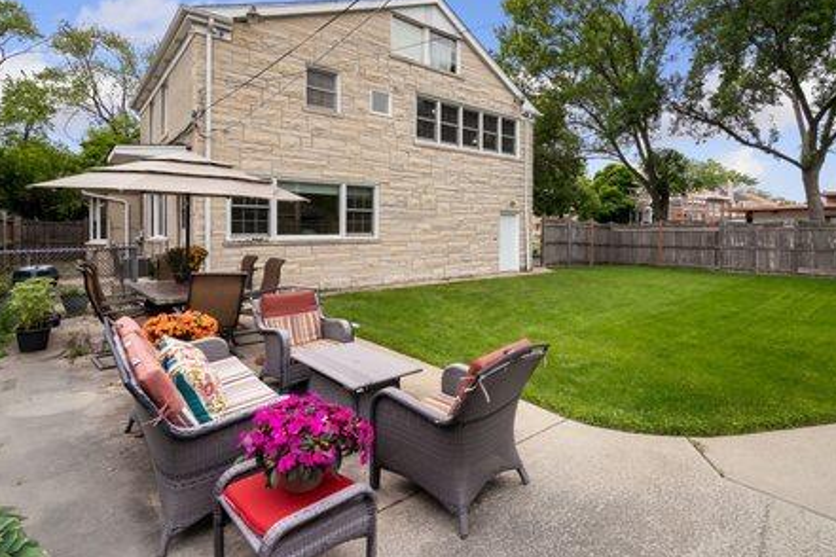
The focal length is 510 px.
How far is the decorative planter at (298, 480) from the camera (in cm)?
251.2
